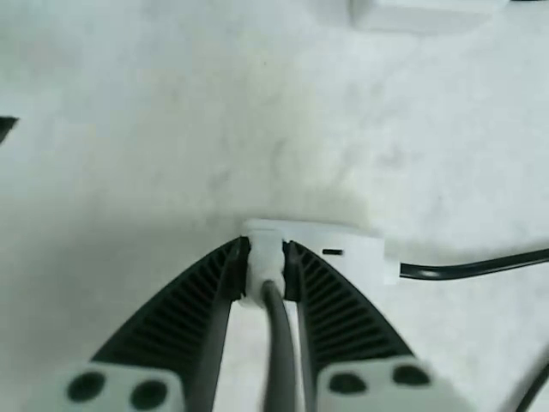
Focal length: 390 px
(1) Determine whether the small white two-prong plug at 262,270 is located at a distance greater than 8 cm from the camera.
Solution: Yep.
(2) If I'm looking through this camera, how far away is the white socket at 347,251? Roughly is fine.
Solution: Approximately 16 cm.
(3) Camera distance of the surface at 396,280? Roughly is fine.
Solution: Approximately 17 cm.
